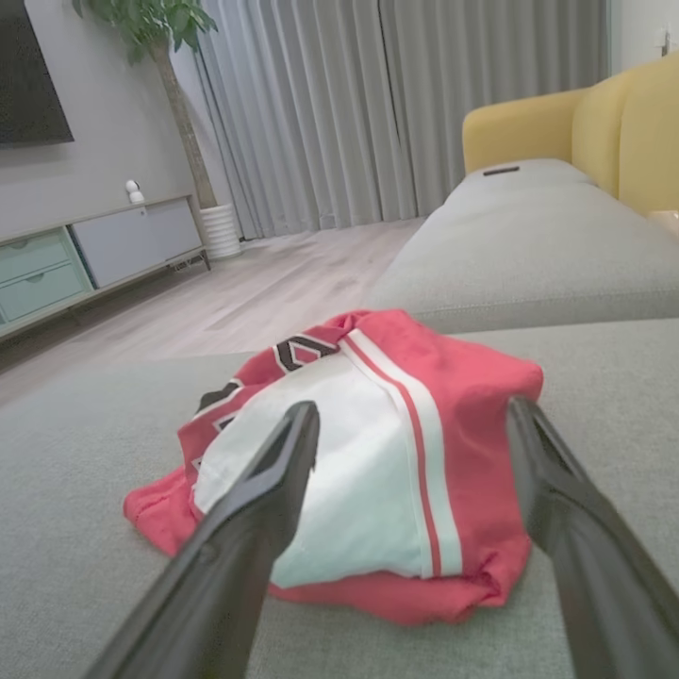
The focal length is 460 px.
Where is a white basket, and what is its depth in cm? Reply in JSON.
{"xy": [223, 246], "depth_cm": 341.1}
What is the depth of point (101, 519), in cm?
28.9
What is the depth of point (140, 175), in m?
3.037
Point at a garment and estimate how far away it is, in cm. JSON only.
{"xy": [407, 550], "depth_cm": 18.8}
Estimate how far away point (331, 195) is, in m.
3.884
